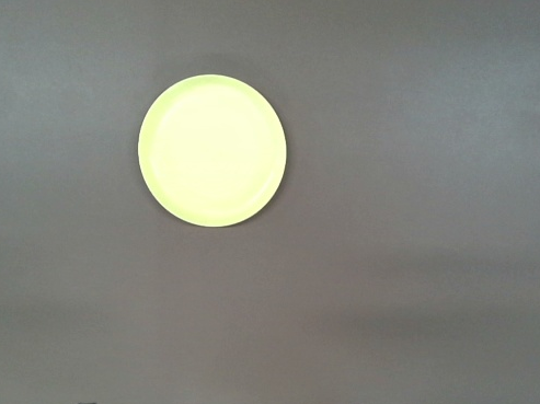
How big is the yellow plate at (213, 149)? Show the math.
True size ≈ 18.7 cm
Edges: (211, 74), (211, 226)
Size in pixels = 226 - 74 = 152 px
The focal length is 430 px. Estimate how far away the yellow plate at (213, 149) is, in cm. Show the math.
Distance = focal length · true size / size in pixels = 430 · 18.7 / 152 = 52.9 cm
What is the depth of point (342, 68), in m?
0.52
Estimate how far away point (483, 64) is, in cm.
52.2
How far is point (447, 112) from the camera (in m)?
0.54
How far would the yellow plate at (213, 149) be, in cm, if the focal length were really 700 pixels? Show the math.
Distance = focal length · true size / size in pixels = 700 · 18.7 / 152 = 86.1 cm
